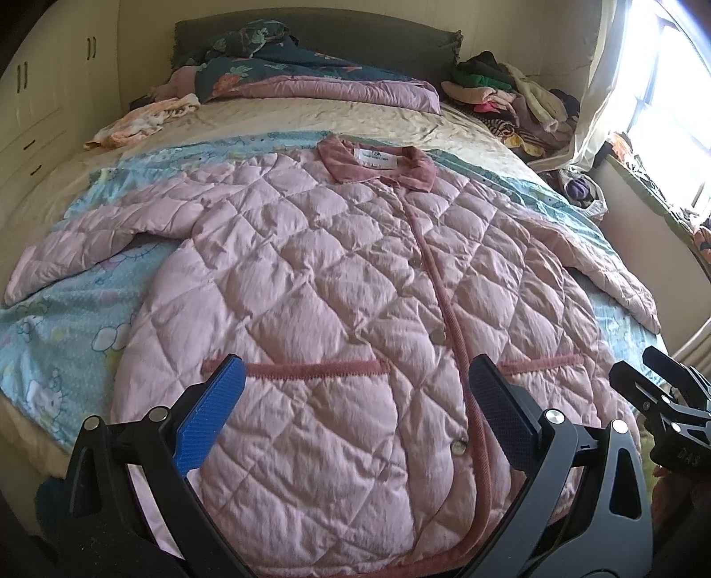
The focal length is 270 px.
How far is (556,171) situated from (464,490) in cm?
187.8

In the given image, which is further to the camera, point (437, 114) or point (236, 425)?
point (437, 114)

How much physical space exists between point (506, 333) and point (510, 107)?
5.847 ft

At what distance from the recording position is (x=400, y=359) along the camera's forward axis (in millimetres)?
222

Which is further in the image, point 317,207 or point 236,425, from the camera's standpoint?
point 317,207

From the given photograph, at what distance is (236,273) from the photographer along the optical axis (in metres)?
0.261

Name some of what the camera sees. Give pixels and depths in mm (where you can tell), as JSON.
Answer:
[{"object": "bed", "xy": [67, 320]}, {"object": "coat", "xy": [320, 276], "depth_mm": 275}]

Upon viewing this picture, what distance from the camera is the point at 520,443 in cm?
6.2

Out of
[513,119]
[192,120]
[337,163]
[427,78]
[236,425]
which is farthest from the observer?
[427,78]

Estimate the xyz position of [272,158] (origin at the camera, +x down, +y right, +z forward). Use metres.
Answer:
(-0.228, -0.151, 0.451)

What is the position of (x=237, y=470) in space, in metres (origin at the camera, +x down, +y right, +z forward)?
(0.132, -0.082, 0.146)

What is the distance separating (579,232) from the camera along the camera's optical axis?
0.533 meters

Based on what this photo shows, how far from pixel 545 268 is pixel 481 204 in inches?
6.87

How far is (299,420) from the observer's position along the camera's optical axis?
0.177 metres

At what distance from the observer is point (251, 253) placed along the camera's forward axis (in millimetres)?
285

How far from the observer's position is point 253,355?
20.6 centimetres

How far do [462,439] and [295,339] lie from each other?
163mm

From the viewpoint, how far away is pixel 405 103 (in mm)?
1084
